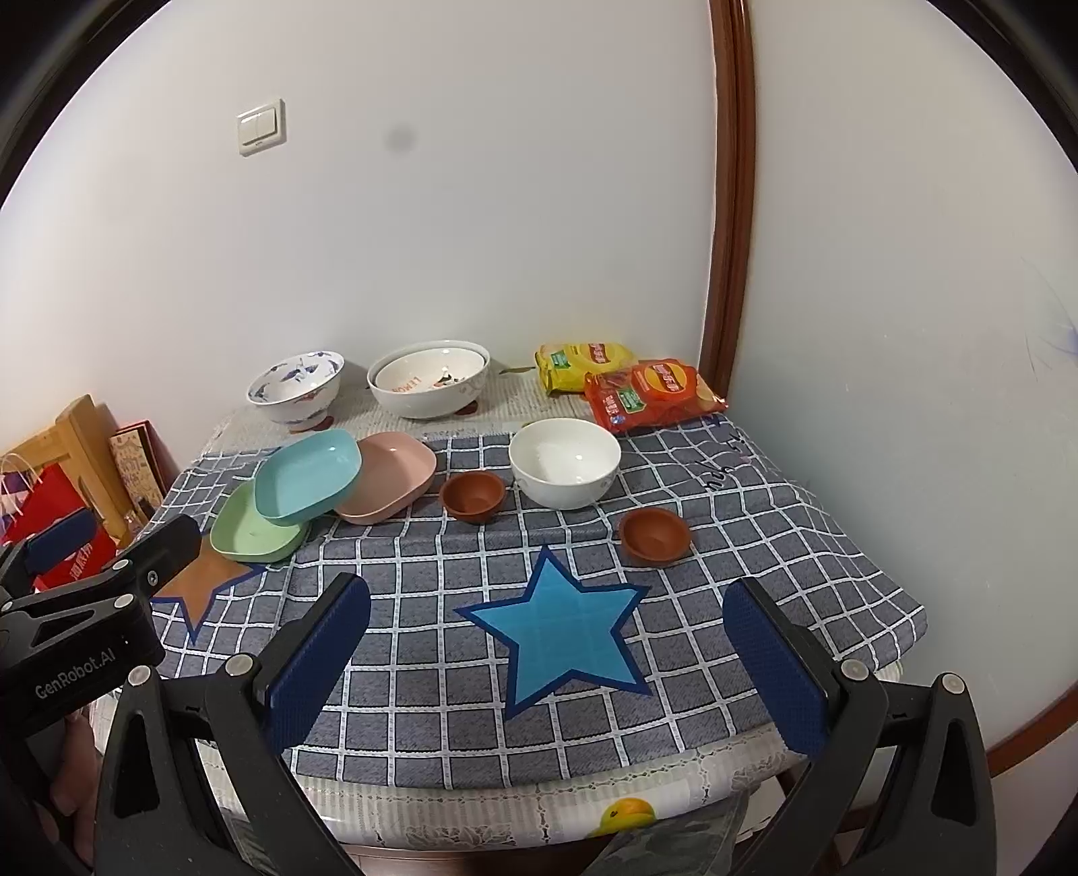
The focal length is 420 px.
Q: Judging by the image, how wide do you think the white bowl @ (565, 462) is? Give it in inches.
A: 4.7 in
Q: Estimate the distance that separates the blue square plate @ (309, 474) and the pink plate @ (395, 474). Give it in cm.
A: 11.2 cm
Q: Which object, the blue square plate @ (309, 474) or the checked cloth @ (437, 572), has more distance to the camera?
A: the blue square plate
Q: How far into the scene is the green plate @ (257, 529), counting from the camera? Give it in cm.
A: 41.7 cm
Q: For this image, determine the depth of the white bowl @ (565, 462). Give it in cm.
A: 49.1 cm
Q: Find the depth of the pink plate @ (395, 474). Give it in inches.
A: 19.6 in
